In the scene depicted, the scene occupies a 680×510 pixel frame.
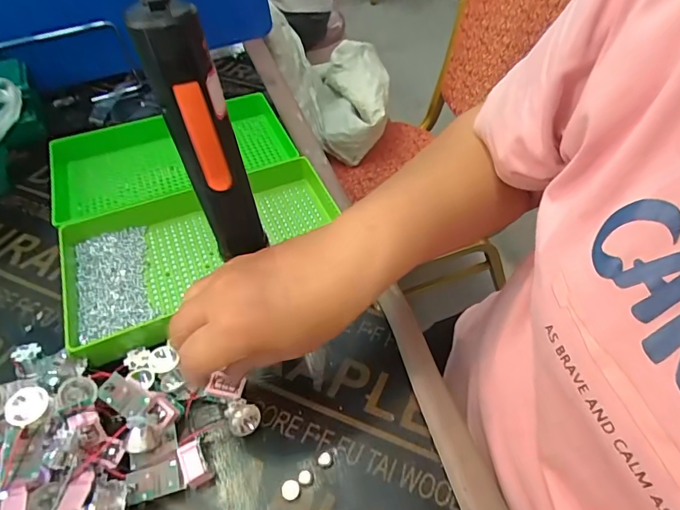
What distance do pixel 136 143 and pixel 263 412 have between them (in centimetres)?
37.1

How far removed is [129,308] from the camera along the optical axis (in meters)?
0.401

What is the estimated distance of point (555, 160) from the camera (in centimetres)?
27.0

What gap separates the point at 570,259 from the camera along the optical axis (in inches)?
8.43

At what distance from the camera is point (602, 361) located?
196mm

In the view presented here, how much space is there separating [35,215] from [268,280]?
37.9 cm

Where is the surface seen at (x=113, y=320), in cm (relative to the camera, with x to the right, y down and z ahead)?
(-18.7, 5.5, 39.0)

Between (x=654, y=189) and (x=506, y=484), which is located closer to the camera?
(x=654, y=189)

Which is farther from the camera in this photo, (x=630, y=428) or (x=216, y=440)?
(x=216, y=440)

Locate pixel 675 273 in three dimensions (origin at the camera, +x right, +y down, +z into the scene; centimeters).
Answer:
(14.4, 0.8, 17.6)

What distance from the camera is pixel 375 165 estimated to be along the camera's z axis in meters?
0.952

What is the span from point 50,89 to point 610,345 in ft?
2.556

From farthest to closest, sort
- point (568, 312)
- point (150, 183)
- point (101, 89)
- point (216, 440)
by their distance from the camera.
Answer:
point (101, 89) > point (150, 183) > point (216, 440) > point (568, 312)

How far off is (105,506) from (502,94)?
0.385m

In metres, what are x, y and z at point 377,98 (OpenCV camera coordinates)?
(0.083, -0.331, 0.935)

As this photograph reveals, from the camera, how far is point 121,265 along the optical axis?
1.433ft

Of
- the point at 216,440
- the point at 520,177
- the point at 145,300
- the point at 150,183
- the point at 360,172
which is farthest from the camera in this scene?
the point at 360,172

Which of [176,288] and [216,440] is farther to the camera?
[176,288]

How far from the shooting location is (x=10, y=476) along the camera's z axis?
0.285m

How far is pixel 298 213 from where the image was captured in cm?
47.5

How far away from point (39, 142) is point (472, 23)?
2.600 ft

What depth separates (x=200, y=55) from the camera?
0.223 metres
